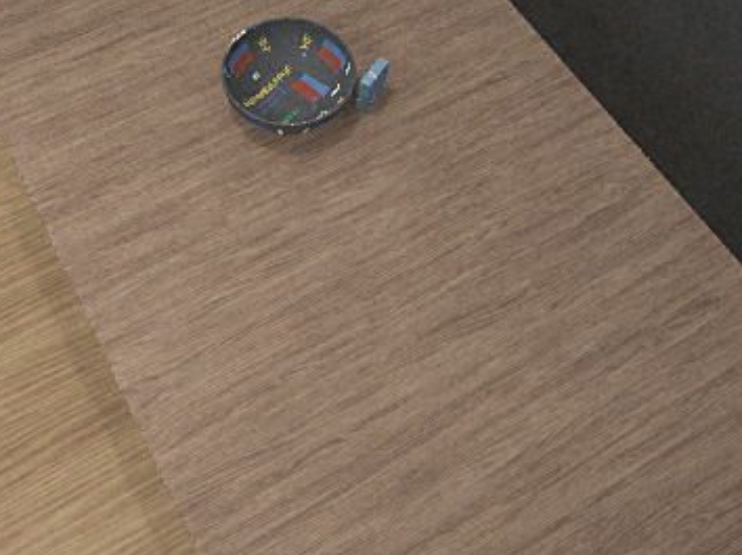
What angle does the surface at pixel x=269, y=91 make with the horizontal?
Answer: Around 1 deg.
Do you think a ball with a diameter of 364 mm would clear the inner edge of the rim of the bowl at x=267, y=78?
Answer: Nope.
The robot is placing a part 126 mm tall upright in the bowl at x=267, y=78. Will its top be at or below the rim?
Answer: Nope.
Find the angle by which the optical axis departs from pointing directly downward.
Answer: Around 24 deg.
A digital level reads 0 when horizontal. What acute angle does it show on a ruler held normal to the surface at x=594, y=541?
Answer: Around 90 deg.
